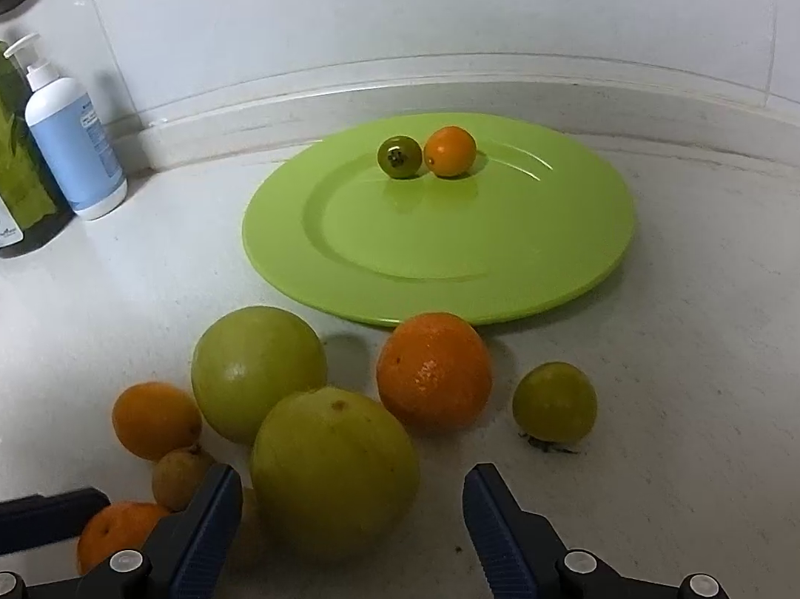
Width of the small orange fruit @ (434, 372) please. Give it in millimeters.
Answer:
38 mm.
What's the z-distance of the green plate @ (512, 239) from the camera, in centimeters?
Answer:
22 cm.
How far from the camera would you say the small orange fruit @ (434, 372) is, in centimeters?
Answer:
14 cm.
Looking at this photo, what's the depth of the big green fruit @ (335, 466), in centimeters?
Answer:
11 cm.
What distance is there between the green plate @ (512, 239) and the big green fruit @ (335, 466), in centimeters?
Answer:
16 cm.
